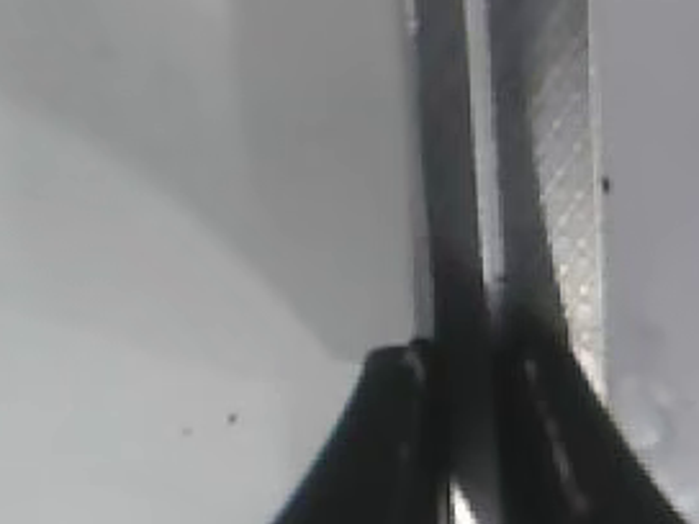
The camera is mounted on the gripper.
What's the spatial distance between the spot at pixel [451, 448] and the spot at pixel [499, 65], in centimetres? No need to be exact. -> About 4 cm, straight-line.
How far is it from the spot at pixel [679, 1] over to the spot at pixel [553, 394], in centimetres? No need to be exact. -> 4 cm or so.
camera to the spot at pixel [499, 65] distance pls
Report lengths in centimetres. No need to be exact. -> 11 cm, roughly.
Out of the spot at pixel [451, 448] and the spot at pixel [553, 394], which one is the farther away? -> Looks like the spot at pixel [451, 448].
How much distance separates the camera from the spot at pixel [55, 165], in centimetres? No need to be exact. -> The spot at pixel [55, 165] sits about 12 cm away.
